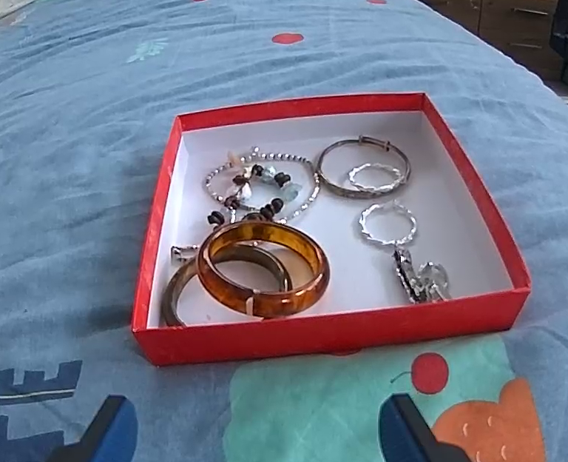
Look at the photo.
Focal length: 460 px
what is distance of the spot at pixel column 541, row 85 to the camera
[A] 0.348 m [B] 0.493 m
[B]
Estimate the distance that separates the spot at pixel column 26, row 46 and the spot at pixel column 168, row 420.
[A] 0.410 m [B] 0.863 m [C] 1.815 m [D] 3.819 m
[B]
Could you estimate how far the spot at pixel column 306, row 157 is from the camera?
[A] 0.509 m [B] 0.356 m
[B]
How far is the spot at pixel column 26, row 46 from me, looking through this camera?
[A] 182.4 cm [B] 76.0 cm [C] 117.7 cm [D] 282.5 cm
[B]
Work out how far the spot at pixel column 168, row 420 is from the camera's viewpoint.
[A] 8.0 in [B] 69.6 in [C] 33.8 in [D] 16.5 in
[A]
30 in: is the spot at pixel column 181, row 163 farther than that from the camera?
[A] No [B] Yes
[A]
